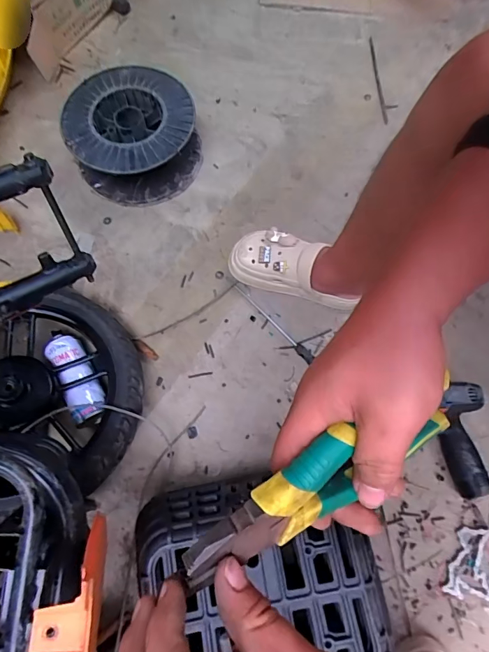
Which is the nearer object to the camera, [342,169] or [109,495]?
[109,495]

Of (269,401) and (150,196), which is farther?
(150,196)

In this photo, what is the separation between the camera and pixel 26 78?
972 millimetres

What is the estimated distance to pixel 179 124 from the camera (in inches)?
32.30

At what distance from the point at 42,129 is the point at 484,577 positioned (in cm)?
126.2

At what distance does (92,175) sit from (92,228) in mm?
119

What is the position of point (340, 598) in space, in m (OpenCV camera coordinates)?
(0.111, 0.314, 0.471)

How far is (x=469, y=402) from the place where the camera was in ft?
2.393

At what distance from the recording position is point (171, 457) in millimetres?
729

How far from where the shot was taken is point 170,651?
16.5 centimetres

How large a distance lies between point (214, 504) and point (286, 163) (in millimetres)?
762

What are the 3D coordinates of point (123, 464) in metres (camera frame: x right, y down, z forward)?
(-0.214, 0.246, 0.726)

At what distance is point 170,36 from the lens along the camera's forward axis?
1066 mm

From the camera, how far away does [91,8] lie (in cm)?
102.5

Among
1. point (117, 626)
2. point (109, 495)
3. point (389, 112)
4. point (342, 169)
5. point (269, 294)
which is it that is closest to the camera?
point (117, 626)

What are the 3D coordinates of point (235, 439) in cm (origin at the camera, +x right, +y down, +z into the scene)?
(-1.6, 20.6, 74.4)

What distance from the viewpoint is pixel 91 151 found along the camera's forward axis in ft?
2.611

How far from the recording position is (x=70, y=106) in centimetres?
83.3

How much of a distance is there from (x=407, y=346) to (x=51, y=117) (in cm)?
110.5

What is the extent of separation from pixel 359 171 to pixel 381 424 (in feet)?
2.904

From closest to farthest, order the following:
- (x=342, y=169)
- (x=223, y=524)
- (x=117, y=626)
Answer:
1. (x=223, y=524)
2. (x=117, y=626)
3. (x=342, y=169)

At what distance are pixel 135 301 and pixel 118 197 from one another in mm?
244
